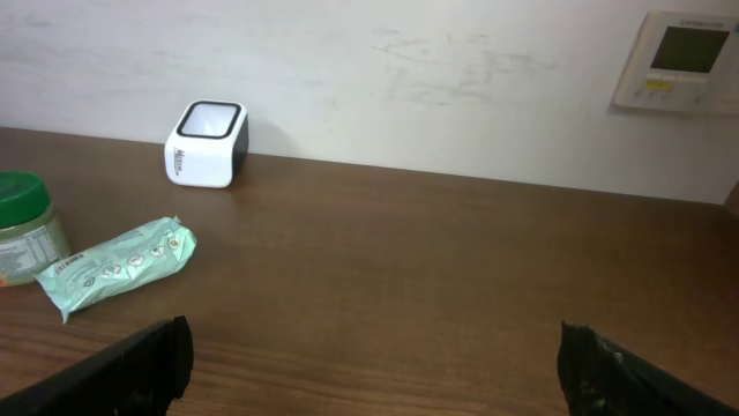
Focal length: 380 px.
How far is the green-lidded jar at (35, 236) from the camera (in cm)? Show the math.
Actual size ≈ 8.7 cm
Edge pixels: (35, 175), (35, 273)
Apparent size = 273 - 175 = 98 px
Distance = focal length * actual size / apparent size = 380 * 8.7 / 98 = 33.7 cm
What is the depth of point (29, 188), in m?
0.315
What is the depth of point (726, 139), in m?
0.582
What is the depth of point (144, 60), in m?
0.582
